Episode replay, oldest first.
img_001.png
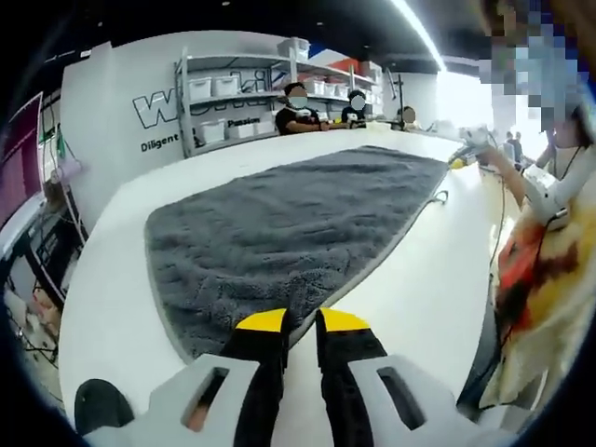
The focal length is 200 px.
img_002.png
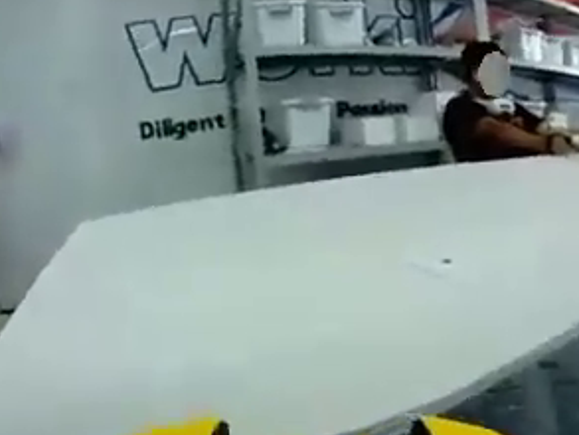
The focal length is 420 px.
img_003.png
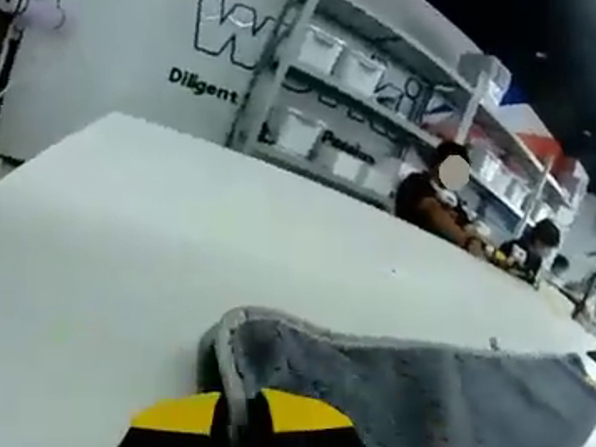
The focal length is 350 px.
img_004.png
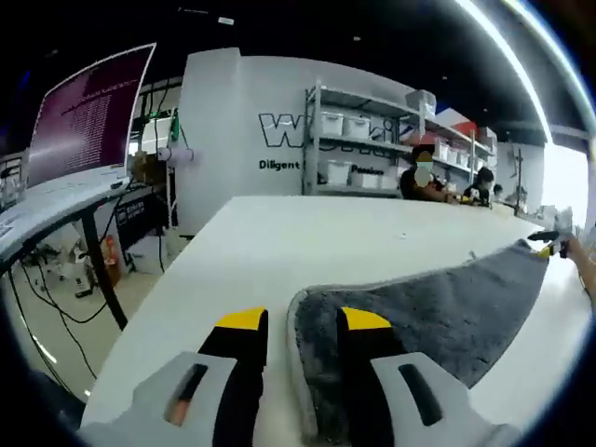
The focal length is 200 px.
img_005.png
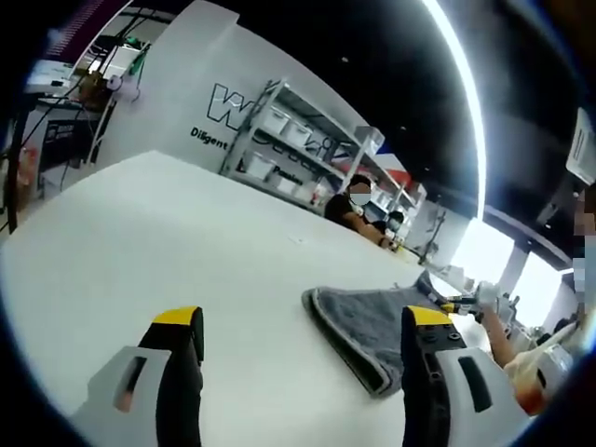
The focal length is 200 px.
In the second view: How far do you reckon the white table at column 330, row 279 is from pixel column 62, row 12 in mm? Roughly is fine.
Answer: 2481 mm
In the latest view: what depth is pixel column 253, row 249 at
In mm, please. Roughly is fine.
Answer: 301 mm
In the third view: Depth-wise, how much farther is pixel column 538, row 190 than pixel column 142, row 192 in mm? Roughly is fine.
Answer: 2859 mm
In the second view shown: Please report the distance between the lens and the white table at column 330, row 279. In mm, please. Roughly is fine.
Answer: 421 mm
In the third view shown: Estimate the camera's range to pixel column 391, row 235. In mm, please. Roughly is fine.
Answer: 780 mm
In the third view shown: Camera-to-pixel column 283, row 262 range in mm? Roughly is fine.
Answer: 340 mm
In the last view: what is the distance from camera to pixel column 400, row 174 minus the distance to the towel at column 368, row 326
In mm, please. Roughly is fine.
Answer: 4352 mm
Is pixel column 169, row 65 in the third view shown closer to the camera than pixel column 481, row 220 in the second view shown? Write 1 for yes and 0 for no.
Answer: 0
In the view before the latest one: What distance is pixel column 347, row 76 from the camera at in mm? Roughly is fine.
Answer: 2290 mm
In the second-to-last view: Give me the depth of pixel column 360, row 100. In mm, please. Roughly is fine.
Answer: 2025 mm
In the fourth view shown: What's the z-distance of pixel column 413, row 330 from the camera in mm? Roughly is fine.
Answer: 144 mm
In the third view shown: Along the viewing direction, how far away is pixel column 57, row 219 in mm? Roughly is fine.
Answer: 216 mm
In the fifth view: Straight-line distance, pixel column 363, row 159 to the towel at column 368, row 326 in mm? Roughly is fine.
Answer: 3380 mm
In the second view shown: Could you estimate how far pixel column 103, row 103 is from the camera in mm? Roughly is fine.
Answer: 2266 mm
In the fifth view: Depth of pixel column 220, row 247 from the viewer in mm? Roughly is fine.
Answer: 250 mm
